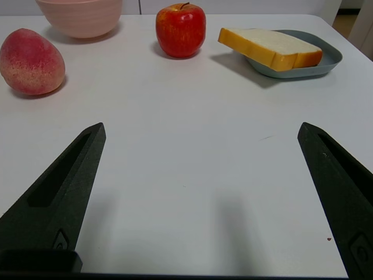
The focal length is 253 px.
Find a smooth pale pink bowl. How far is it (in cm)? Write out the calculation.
Position in the image: (79, 17)
Edge pixels: (46, 19), (118, 19)
Span in the image = 118 - 46 = 72 px
Physical span ≈ 12.0 cm
Distance from the camera = focal length · physical span / span in the image = 253 · 12.0 / 72 = 42.2 cm
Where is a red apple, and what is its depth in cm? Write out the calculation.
Position in the image: (181, 29)
Edge pixels: (156, 30), (205, 30)
Span in the image = 205 - 156 = 49 px
Physical span ≈ 7.5 cm
Distance from the camera = focal length · physical span / span in the image = 253 · 7.5 / 49 = 38.7 cm
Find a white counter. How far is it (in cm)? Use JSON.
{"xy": [177, 163], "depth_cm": 24.4}
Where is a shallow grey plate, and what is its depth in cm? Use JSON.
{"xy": [329, 62], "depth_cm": 36.0}
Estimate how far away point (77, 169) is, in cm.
8.8
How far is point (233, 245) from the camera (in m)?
0.184
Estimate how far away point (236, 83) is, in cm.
34.8
